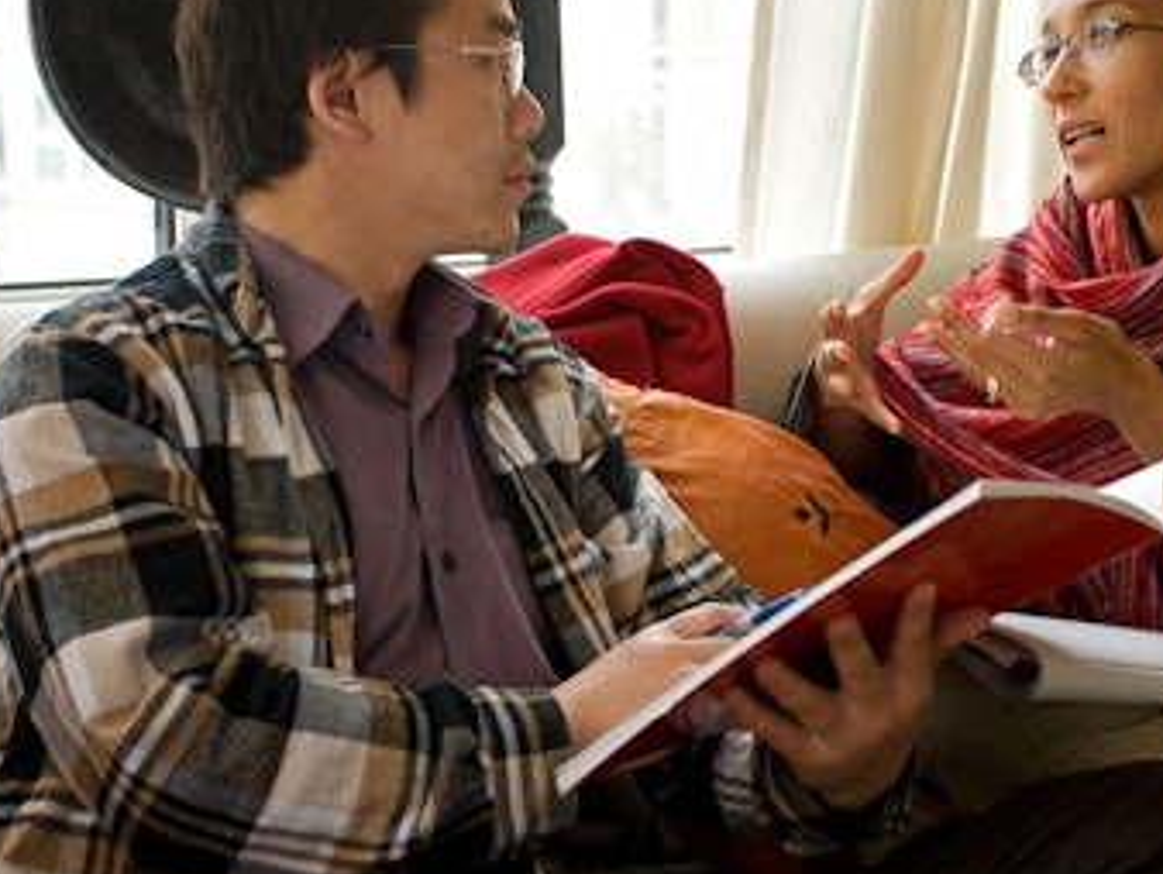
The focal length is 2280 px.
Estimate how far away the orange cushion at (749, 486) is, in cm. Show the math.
Endpoints: (604, 375), (819, 579)
Actual size ≈ 24.0 cm
Size in pixels = √((819 - 604)² + (579 - 375)²) = 296 px
Depth = focal length × actual size / size in pixels = 2280 × 24.0 / 296 = 184.9 cm
